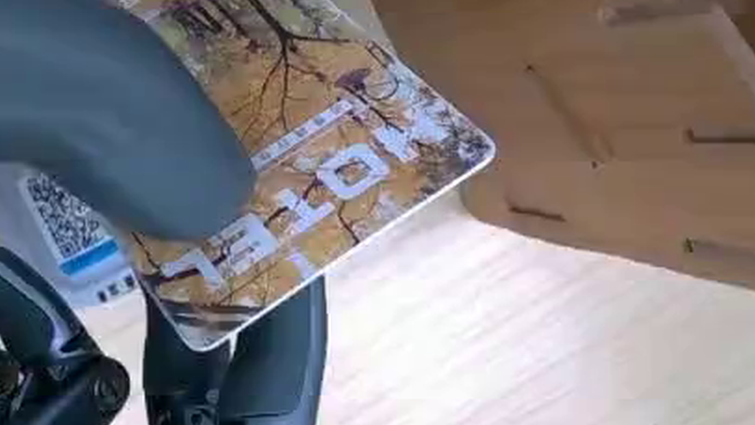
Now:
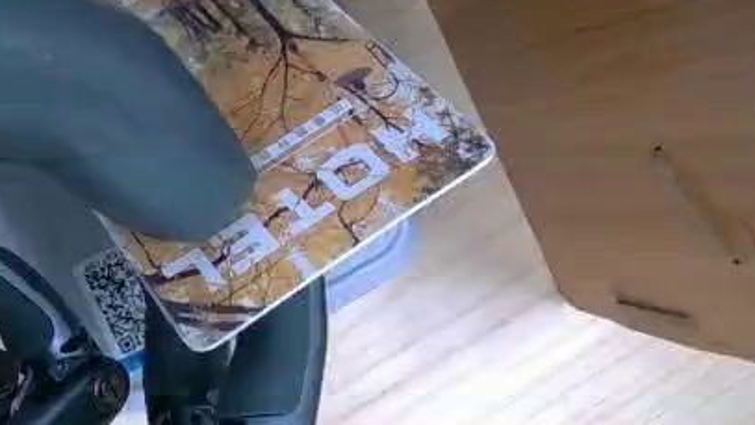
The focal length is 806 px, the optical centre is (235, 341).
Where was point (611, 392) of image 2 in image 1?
[512, 297]
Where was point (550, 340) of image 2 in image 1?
[458, 250]
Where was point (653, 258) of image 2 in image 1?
[535, 168]
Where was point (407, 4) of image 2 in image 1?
out of view
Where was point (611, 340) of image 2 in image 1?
[513, 250]
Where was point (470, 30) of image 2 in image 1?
out of view
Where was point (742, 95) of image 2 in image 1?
[588, 16]
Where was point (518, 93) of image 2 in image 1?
[419, 21]
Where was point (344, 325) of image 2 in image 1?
hidden
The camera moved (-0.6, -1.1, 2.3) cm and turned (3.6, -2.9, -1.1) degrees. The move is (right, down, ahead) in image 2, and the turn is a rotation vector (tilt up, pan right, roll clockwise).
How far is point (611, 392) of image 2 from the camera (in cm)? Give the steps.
In image 1: (512, 297)
Lens distortion: small
With the camera's turn undone = (512, 297) rotated by (-3.6, 2.9, 1.1) degrees = (558, 353)
Parallax in x = 558 - 611 = -53 px
Pixels from centre = 558 - 235 = 323 px
Depth = (focal length * move right - pixels from centre * move ahead) / parallax = (806 * (-0.6) - 323 * 2.3) / (-53) = (-483.6 - 742.9) / (-53) = -1226.5 / (-53) = 23.1 cm
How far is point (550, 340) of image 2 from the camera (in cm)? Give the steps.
In image 1: (458, 250)
Lens distortion: small
With the camera's turn undone = (458, 250) rotated by (-3.6, 2.9, 1.1) degrees = (503, 305)
Parallax in x = 503 - 550 = -47 px
Pixels from centre = 503 - 235 = 268 px
Depth = (focal length * move right - pixels from centre * move ahead) / parallax = (806 * (-0.6) - 268 * 2.3) / (-47) = (-483.6 - 616.4) / (-47) = -1100 / (-47) = 23.4 cm
